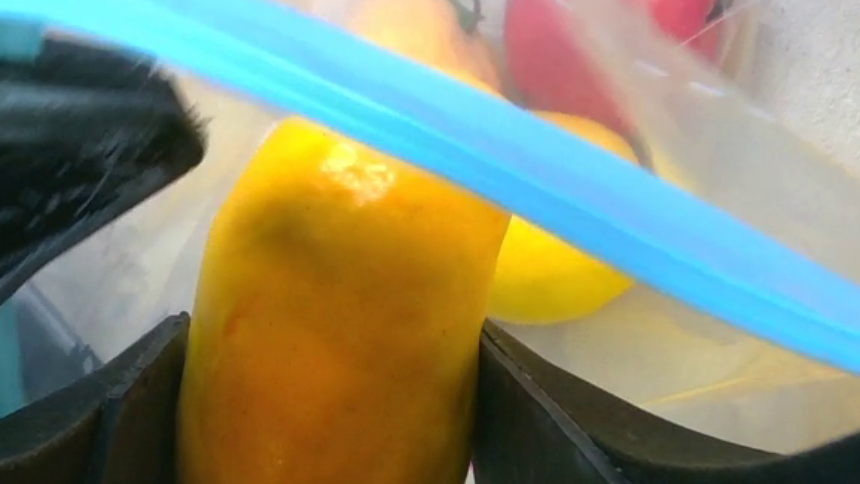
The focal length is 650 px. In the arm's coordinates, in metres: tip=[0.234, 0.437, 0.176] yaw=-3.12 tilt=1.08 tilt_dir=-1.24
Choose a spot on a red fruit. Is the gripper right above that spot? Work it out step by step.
Red fruit: pixel (615, 6)
Going straight down, the gripper lands at: (326, 336)
Gap right in the picture ≈ 0.056 m
Gap up in the picture ≈ 0.138 m
Picture right, in the arm's axes = (cos(yaw), sin(yaw)) = (cos(-3.12), sin(-3.12)) = (-1.000, -0.022)
Picture up, in the arm's axes = (-sin(yaw), cos(yaw)) = (0.022, -1.000)
Move = gap right × picture right + gap up × picture up = 0.056 × (-1.000, -0.022) + 0.138 × (0.022, -1.000) = (-0.053, -0.139) m
Goal = tip + move = (0.234, 0.437) + (-0.053, -0.139) = (0.181, 0.298) m
Length of the move = √((-0.053)² + (-0.139)²) = 0.149 m
Lined up (within 0.02 m)? 0.149 ≥ 0.02, so no
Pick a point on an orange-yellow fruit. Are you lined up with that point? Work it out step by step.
Orange-yellow fruit: pixel (332, 288)
Going straight down, the gripper lands at: (326, 336)
Gap right in the picture ≈ 0.023 m
Gap up in the picture ≈ 0.008 m
Picture right, in the arm's axes = (cos(yaw), sin(yaw)) = (cos(-3.12), sin(-3.12)) = (-1.000, -0.022)
Picture up, in the arm's axes = (-sin(yaw), cos(yaw)) = (0.022, -1.000)
Move = gap right × picture right + gap up × picture up = 0.023 × (-1.000, -0.022) + 0.008 × (0.022, -1.000) = (-0.023, -0.009) m
Goal = tip + move = (0.234, 0.437) + (-0.023, -0.009) = (0.211, 0.428) m
Length of the move = √((-0.023)² + (-0.009)²) = 0.025 m
Lined up (within 0.02 m)? 0.025 ≥ 0.02, so no
